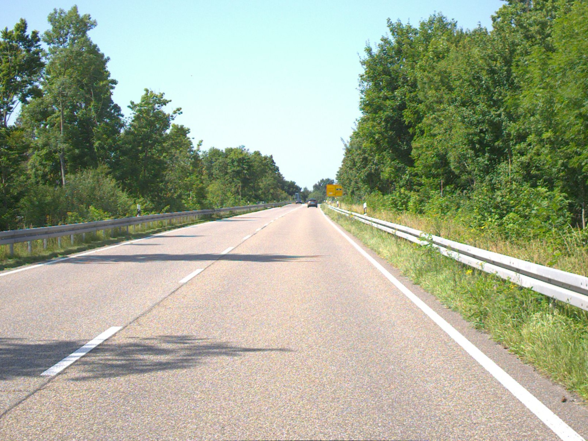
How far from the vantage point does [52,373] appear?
10.8 m

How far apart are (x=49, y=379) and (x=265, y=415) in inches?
97.6

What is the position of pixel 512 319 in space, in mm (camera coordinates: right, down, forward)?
(2353, 1068, 13564)

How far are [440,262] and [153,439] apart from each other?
14.8m

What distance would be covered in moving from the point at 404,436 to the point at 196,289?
12.8 m

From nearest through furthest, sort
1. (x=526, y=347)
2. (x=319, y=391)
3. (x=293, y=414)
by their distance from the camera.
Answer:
(x=293, y=414) → (x=319, y=391) → (x=526, y=347)

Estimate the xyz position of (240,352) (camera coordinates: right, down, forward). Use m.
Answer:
(-0.52, 1.28, 12.27)

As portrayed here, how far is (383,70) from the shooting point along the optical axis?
3033 inches

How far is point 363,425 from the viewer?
8.38 m

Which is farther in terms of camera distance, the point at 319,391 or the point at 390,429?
the point at 319,391

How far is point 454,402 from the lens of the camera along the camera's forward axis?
30.8 feet

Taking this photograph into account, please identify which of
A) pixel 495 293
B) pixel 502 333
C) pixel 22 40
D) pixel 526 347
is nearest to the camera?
pixel 526 347

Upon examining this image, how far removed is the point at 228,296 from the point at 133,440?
11065mm

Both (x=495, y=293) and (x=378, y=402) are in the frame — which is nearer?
(x=378, y=402)

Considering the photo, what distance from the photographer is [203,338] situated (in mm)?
13540

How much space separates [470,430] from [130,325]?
281 inches

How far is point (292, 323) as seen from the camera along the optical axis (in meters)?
15.1

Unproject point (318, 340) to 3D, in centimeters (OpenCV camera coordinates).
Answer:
(26, 127, 1344)

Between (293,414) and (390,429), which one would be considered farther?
(293,414)

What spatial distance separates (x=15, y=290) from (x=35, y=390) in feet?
34.7

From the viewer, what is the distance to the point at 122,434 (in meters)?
8.01

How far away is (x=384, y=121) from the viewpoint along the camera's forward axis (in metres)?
74.4

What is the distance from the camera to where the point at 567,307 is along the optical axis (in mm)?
13342
